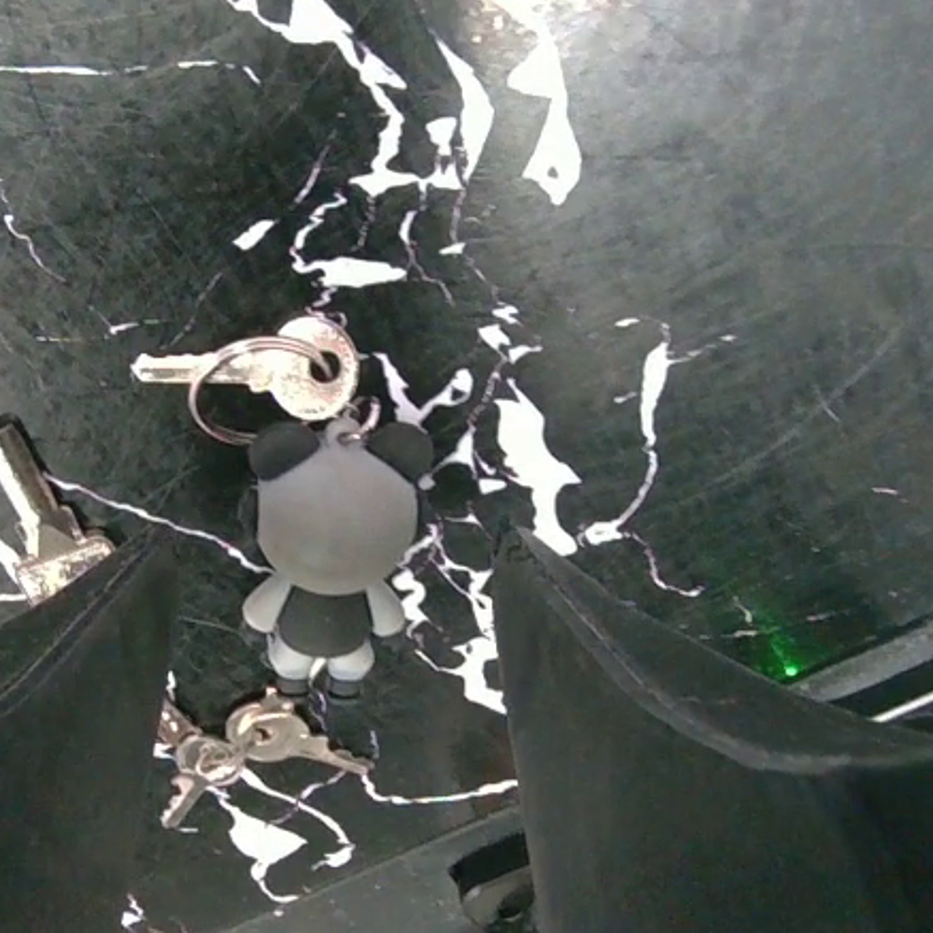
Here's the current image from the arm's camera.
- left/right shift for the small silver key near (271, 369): 0.009 m left.
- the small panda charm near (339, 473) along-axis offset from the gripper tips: 0.009 m.
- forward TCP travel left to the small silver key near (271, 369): 0.019 m.
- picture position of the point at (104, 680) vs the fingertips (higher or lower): Lower.
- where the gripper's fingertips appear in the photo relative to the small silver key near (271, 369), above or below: Below.
